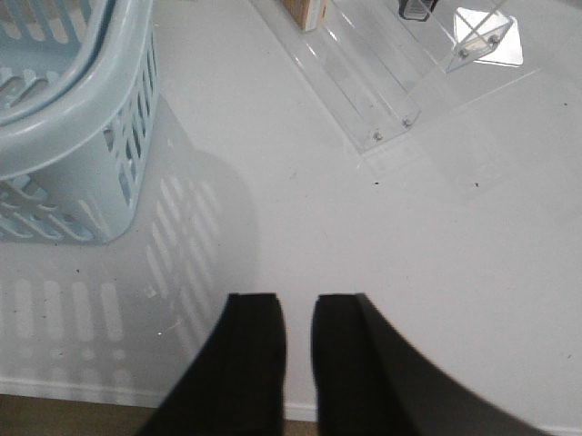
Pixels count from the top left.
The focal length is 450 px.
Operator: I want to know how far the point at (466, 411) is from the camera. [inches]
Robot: That's 2.8 in.
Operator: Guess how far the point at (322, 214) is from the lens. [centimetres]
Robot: Looks like 36.2 cm.
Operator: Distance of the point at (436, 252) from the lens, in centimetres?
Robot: It's roughly 35.8 cm from the lens.
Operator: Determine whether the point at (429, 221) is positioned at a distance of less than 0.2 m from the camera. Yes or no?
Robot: no
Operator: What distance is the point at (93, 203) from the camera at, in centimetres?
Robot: Roughly 26.1 cm.
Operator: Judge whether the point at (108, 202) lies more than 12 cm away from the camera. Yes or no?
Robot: yes
